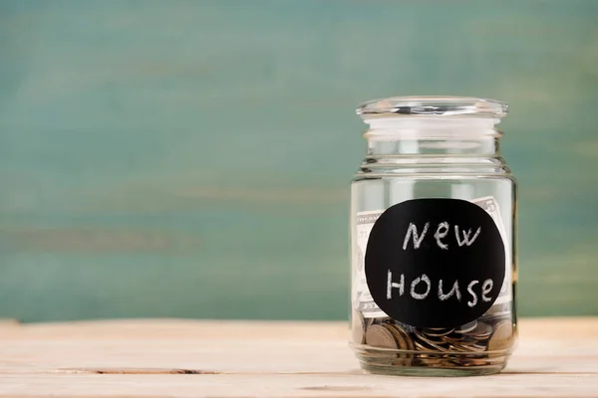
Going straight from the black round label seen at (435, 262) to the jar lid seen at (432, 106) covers 9.7 centimeters.
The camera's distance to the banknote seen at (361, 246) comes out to 84.2 centimeters.
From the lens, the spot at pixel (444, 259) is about 81.4 centimeters away.
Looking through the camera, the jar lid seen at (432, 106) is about 83.6 centimeters away.
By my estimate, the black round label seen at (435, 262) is 81.4 centimeters from the camera.
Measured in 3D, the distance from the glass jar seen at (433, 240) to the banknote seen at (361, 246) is 5.0 centimeters.
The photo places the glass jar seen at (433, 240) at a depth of 81.4 centimeters.
